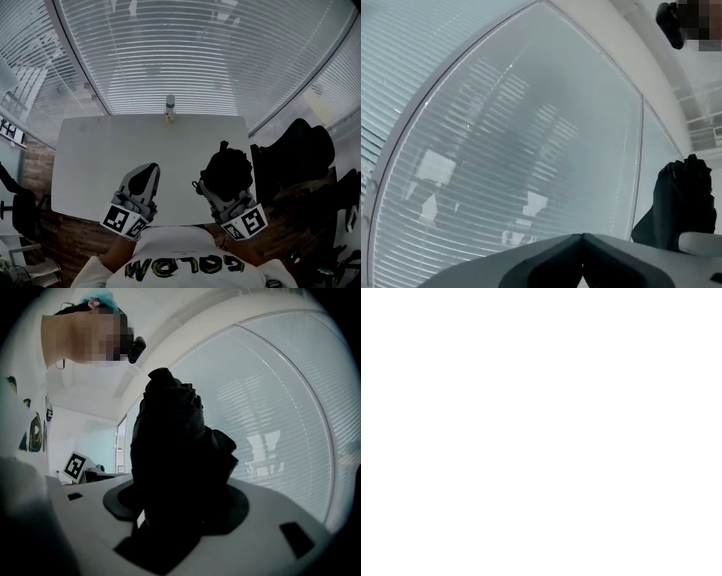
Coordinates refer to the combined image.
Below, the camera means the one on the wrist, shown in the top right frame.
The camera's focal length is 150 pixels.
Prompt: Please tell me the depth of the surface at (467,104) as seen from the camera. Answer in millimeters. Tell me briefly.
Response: The estimated depth of the surface at (467,104) from the camera is 465 mm.

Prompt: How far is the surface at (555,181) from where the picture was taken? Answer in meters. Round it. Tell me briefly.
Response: The distance from the camera to the surface at (555,181) is 0.52 m.

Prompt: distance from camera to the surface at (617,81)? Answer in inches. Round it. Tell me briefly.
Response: The surface at (617,81) lies at roughly 35 in from the camera.

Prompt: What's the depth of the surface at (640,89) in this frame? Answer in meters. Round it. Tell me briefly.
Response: The distance between the lens and the surface at (640,89) is 1.05 m.

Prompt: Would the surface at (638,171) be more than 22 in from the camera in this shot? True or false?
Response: True

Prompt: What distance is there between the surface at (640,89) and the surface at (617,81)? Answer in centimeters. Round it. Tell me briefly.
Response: Measured in 3D, the distance from the surface at (640,89) to the surface at (617,81) is 37 cm.

